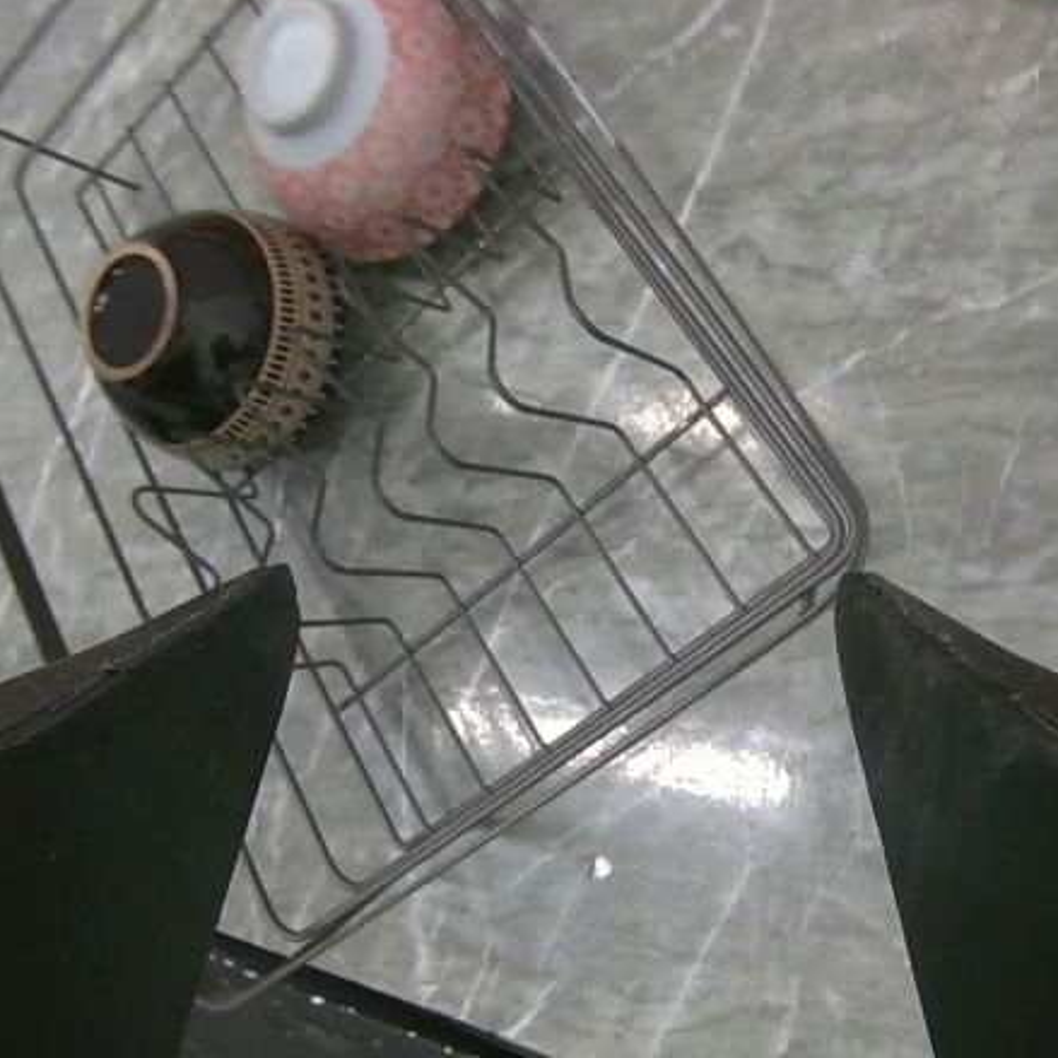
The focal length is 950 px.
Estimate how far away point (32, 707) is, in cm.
8.8
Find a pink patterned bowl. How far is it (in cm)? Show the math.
Position in the image: (369, 92)
Edges: (270, 181), (472, 37)
Span in the image = √((472 − 270)² + (181 − 37)²) = 248 px
Real span ≈ 9.3 cm
Depth = focal length × real span / span in the image = 950 × 9.3 / 248 = 35.6 cm
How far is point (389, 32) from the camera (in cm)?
33.3
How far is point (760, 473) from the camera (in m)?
0.336
